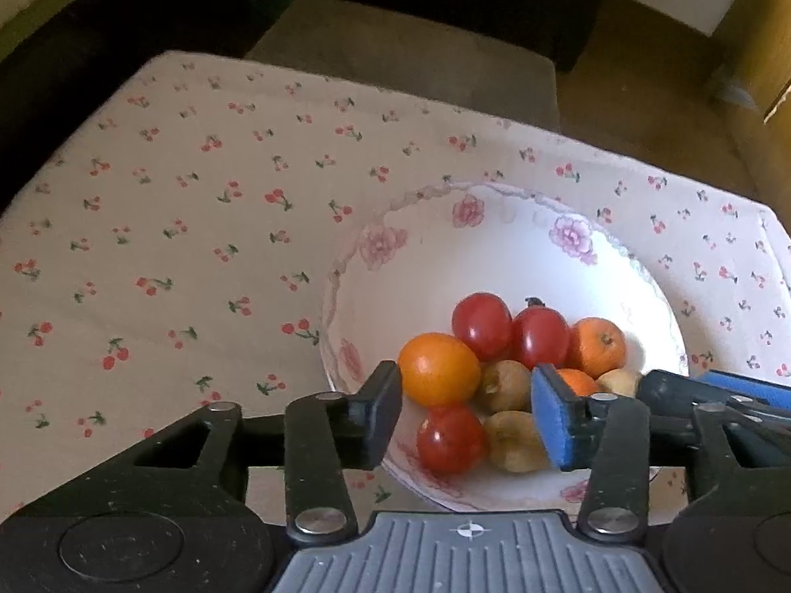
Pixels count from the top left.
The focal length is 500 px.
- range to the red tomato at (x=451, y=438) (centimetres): 18.7
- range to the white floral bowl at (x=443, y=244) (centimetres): 27.2
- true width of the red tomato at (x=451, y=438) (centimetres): 2.8
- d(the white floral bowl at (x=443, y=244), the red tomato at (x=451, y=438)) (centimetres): 11.6
